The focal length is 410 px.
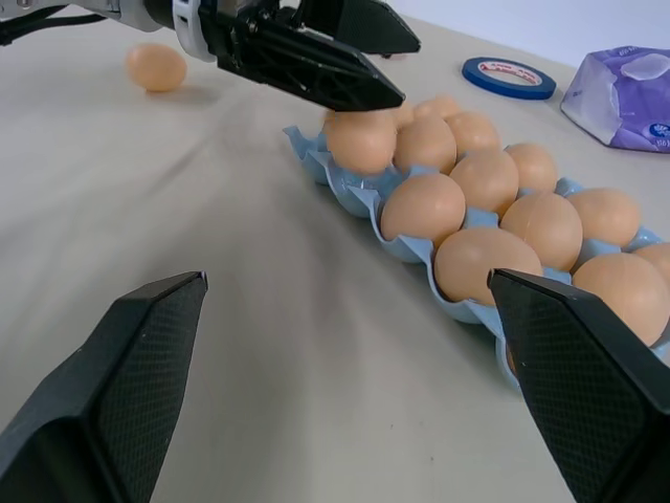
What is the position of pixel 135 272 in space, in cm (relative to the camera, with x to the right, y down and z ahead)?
(-10.1, 1.2, 21.3)

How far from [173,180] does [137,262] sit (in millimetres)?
78

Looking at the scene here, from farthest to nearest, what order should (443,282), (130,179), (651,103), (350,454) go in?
(651,103) → (130,179) → (443,282) → (350,454)

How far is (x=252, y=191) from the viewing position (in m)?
0.277

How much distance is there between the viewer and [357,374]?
182mm

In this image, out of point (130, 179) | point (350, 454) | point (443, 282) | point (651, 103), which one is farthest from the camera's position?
point (651, 103)

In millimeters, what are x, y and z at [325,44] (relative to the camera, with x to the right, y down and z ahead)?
(-3, -100, 200)

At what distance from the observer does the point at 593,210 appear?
0.768ft

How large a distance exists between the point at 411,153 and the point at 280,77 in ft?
0.324

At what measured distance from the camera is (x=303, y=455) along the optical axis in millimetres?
153

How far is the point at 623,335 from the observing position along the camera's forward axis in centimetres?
6.6

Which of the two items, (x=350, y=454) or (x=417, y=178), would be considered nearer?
(x=350, y=454)

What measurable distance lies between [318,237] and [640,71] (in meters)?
0.374

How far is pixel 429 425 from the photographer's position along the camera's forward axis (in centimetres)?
16.7

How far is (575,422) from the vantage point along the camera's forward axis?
0.069 m

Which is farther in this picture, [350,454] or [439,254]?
[439,254]

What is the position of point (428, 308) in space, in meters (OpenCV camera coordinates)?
(0.052, 0.031, 0.218)

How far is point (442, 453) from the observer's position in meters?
0.159

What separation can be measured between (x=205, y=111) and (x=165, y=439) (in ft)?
1.076

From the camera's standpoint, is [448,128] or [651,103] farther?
[651,103]

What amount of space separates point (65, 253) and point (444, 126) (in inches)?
9.42

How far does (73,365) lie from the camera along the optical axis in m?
0.061

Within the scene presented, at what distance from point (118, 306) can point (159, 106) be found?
0.327 metres
